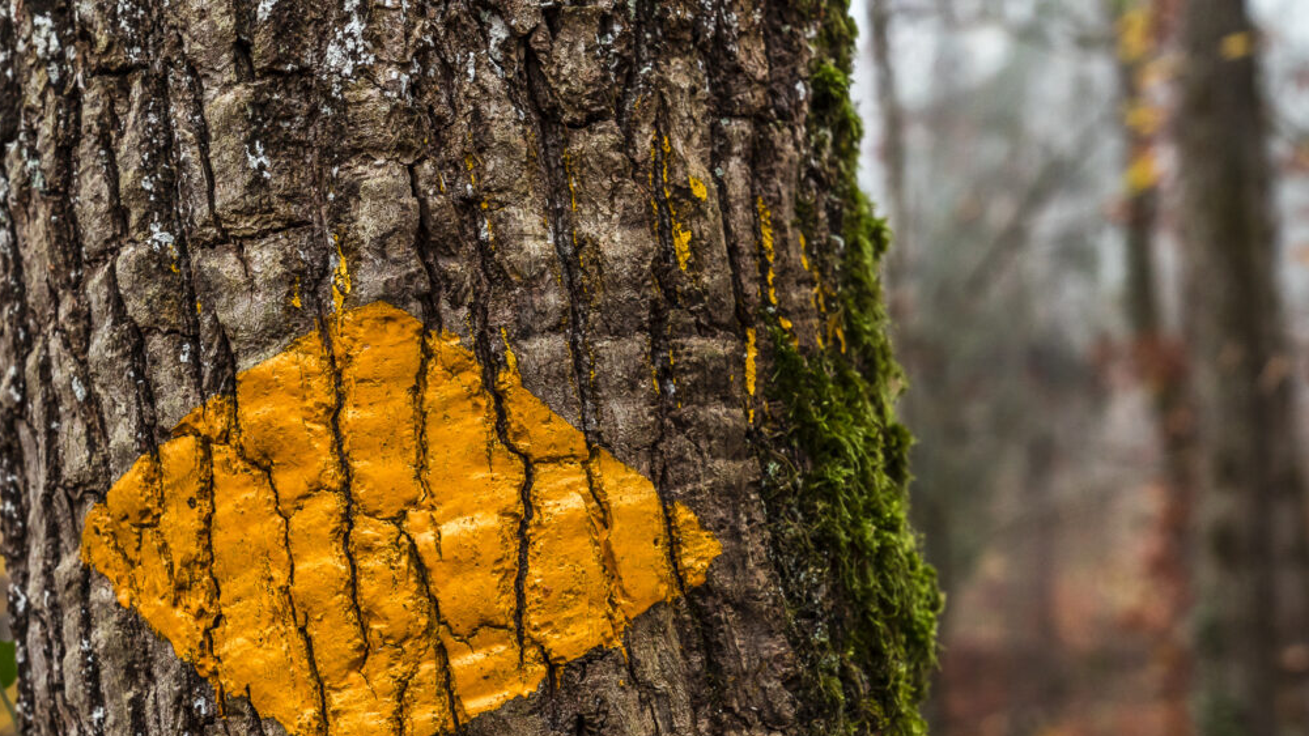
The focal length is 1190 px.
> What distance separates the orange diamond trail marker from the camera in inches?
13.3 inches.
